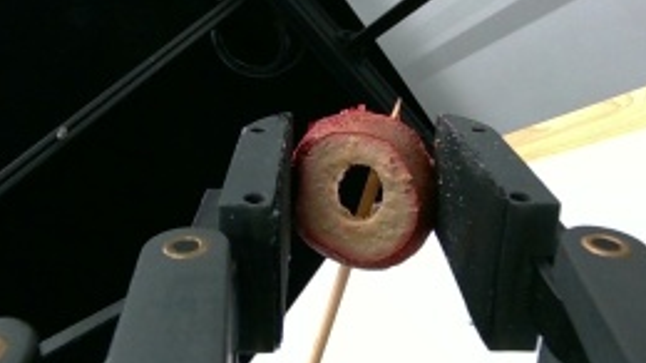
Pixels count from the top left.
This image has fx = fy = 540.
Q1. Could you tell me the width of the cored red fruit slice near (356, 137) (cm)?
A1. 2.7

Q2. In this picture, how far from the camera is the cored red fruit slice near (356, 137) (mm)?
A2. 104

